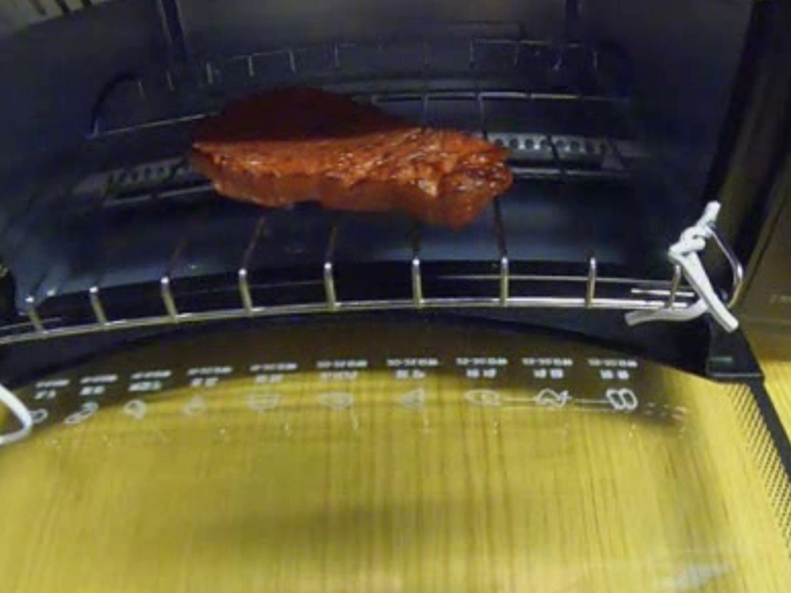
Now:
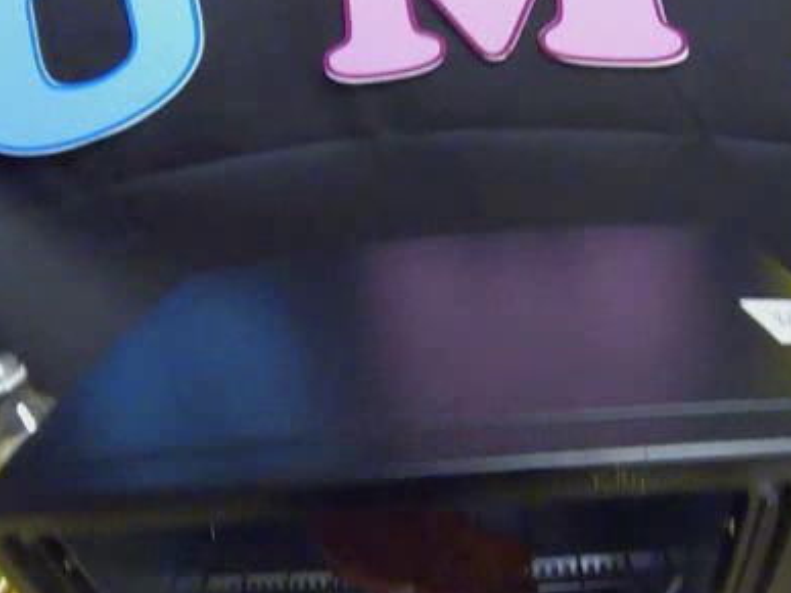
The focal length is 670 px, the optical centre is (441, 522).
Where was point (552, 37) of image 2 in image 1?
out of view
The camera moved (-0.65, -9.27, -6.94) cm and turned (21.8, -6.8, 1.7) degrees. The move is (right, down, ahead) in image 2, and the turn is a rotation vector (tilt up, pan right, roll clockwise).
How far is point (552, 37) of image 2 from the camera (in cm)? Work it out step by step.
Same point in image 1: out of view, so can't triangulate
Estimated depth ≈ 50.1 cm
